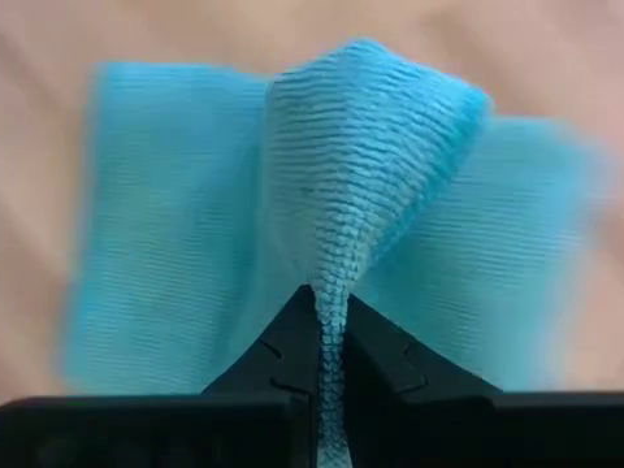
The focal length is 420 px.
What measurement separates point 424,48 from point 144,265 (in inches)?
5.43

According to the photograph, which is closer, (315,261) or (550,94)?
(315,261)

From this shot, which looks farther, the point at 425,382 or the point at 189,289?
the point at 189,289

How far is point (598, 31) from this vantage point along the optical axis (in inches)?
6.20

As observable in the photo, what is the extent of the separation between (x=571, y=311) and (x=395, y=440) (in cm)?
13.3

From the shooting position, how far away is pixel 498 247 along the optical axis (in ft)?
0.53

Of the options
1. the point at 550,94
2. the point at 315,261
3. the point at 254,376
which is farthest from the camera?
the point at 550,94

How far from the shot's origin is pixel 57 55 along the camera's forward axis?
0.17m

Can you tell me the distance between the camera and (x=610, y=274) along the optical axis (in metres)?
0.16

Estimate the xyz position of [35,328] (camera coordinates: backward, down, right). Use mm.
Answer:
(-176, 41, -119)

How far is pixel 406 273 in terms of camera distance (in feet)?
0.54

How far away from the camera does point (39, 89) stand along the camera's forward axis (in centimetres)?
17.0

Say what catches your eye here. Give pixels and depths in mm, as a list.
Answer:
- teal towel [332, 293]: 96 mm

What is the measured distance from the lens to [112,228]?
6.64 inches

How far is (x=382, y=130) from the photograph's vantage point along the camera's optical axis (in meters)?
0.10

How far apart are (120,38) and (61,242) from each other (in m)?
0.09

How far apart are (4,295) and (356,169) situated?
0.17 m

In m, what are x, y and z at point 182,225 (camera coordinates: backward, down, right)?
(-0.166, -0.003, -0.052)
